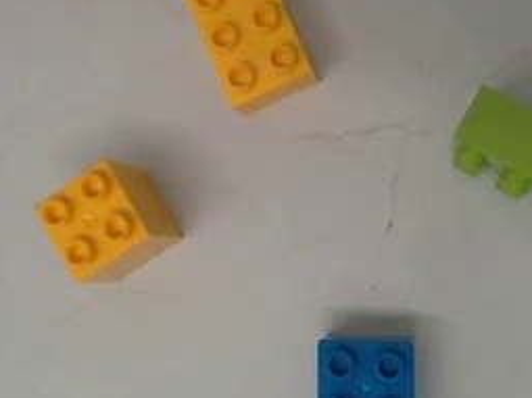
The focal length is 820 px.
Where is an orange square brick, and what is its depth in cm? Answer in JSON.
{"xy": [109, 224], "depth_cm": 27.5}
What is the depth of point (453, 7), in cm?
29.2
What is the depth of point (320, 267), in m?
0.295
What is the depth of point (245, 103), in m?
0.291
